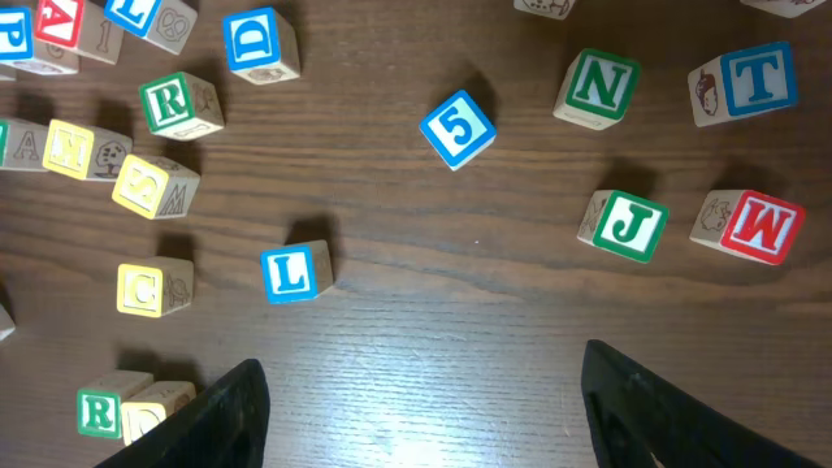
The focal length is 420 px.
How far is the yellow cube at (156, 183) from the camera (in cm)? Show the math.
Actual size: about 3.8 cm
Endpoints: (143, 216), (167, 159)
Apparent size = sqrt((167 - 143)^2 + (216 - 159)^2) = 62 px
Depth = focal length * actual size / apparent size = 420 * 3.8 / 62 = 25.7 cm
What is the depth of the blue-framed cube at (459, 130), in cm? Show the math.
Actual size: about 3.1 cm
Endpoints: (440, 106), (477, 153)
Apparent size = sqrt((477 - 440)^2 + (153 - 106)^2) = 60 px
Depth = focal length * actual size / apparent size = 420 * 3.1 / 60 = 21.7 cm
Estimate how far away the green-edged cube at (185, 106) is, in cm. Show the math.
Actual size: about 4.0 cm
Endpoints: (146, 118), (215, 97)
Apparent size = sqrt((215 - 146)^2 + (118 - 97)^2) = 72 px
Depth = focal length * actual size / apparent size = 420 * 4.0 / 72 = 23.3 cm
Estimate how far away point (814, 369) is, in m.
0.232
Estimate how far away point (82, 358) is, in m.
0.296
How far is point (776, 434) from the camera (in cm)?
23.8
